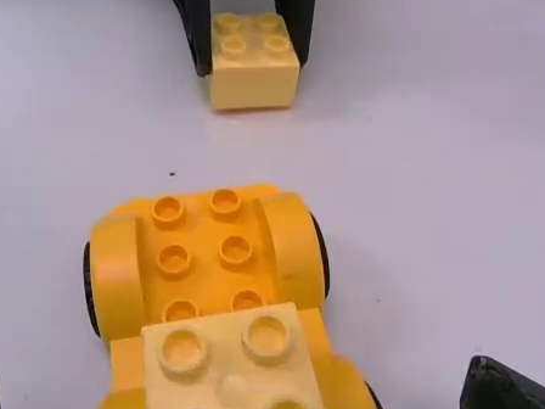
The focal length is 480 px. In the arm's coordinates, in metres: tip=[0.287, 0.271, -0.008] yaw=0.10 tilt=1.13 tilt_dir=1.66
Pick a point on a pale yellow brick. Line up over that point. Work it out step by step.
Pale yellow brick: at (246, 401)
Going straight down, the gripper lands at: (231, 386)
Offset right in the picture ≈ 0.002 m
Offset up in the picture ≈ -0.005 m
Picture right, in the arm's axes = (cos(yaw), sin(yaw)) = (cos(0.10), sin(0.10)) = (0.995, 0.100)
Picture up, in the arm's axes = (-sin(yaw), cos(yaw)) = (-0.100, 0.995)
Move = offset right × picture right + offset up × picture up = 0.002 × (0.995, 0.100) + (-0.005) × (-0.100, 0.995) = (0.002, -0.005) m
New position = tip + move = (0.287, 0.271) + (0.002, -0.005) = (0.289, 0.266) m
Length of the move = √(0.002² + (-0.005)²) = 0.005 m
Lined up already (within 0.02 m)? 0.005 < 0.02, so yes
